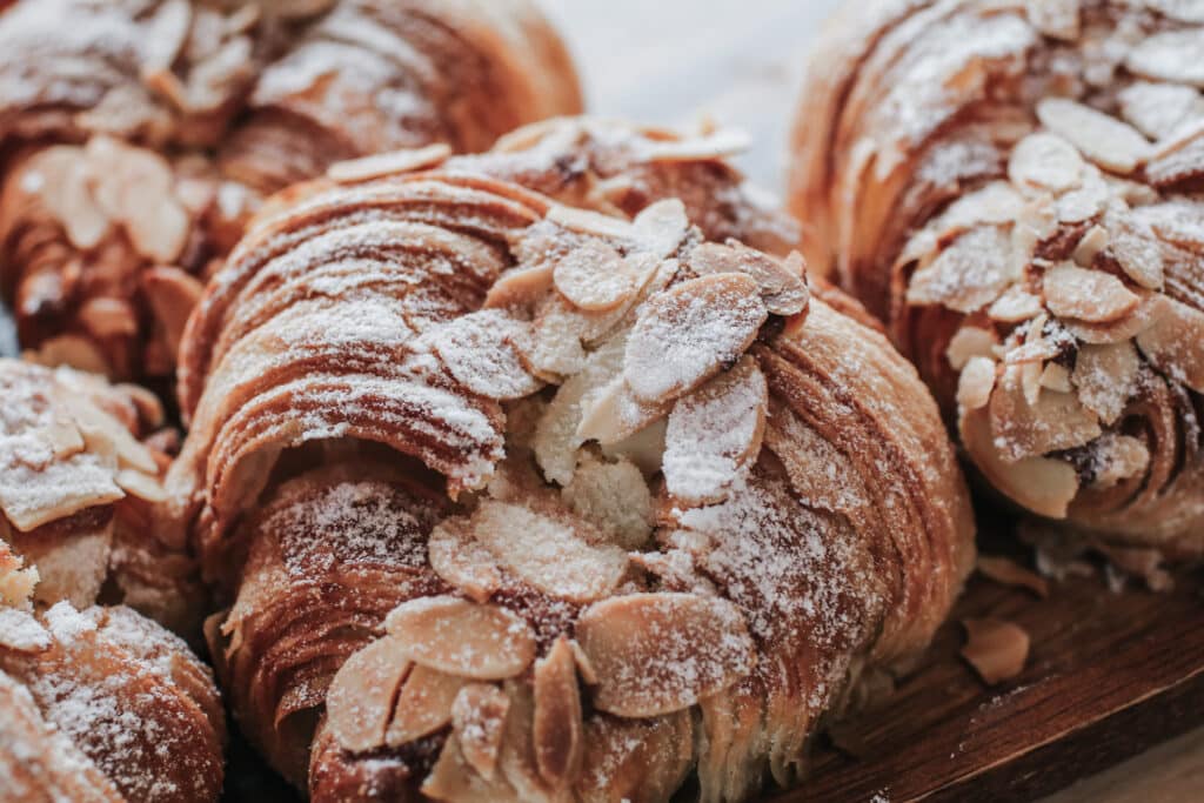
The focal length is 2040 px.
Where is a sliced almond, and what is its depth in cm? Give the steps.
Location: (662, 650)
Edge pixels: (588, 657), (751, 643)
Apparent size = sqrt((751 - 588)^2 + (657 - 643)^2) = 164 px
Actual size ≈ 2.0 cm
Depth = focal length * actual size / apparent size = 2040 * 2.0 / 164 = 24.9 cm
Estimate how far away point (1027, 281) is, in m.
0.289
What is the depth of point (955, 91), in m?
0.313
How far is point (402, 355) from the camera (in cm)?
26.3
